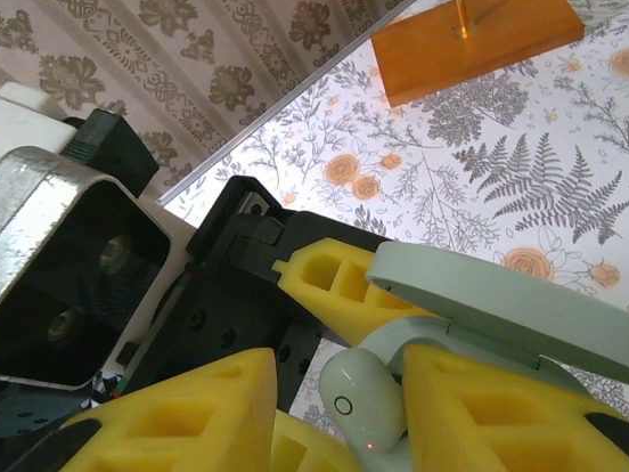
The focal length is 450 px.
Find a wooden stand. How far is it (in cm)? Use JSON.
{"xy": [521, 16], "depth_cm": 48.5}
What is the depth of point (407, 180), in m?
0.45
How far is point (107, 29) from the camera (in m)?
0.49
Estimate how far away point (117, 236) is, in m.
0.10
